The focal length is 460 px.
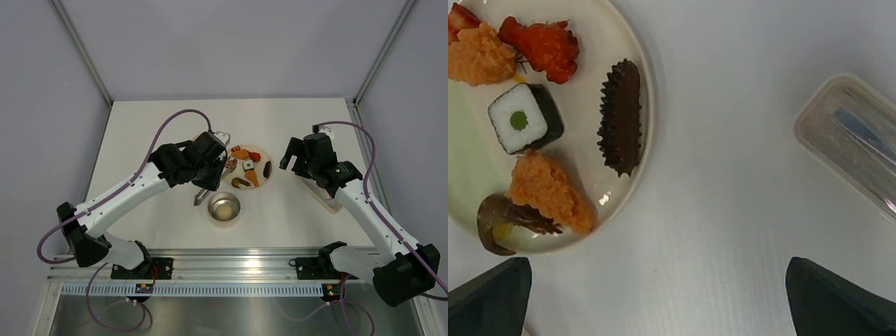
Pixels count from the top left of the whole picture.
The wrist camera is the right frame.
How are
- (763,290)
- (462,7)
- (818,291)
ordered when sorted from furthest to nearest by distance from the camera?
(462,7) > (763,290) > (818,291)

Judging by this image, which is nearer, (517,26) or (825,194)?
(825,194)

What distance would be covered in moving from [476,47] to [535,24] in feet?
0.14

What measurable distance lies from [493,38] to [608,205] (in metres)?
0.14

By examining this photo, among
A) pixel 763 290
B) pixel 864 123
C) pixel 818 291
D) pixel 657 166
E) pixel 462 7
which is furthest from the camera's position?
pixel 462 7

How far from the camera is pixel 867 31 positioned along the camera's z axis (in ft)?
0.94

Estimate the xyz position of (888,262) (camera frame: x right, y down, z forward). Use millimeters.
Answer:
(135, 59, 282)

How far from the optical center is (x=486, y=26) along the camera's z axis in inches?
12.74

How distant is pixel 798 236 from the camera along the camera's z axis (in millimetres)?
297

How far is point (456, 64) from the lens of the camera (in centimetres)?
32.9

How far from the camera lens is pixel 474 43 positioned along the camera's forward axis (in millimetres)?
320

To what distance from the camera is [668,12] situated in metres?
0.32

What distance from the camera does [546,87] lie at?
1.118ft

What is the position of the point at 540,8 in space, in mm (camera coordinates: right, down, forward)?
(-97, -117, 344)

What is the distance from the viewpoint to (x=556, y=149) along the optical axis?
338 millimetres

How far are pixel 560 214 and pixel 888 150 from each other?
8.49 inches

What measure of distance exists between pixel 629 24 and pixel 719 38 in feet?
0.20

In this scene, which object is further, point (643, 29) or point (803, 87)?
point (643, 29)

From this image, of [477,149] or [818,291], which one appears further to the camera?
[477,149]

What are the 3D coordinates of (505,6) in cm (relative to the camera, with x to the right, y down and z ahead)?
(-12.6, -12.2, 35.4)

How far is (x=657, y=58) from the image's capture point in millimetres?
325

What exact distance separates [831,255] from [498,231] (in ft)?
0.80

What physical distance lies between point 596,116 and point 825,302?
9.69 inches
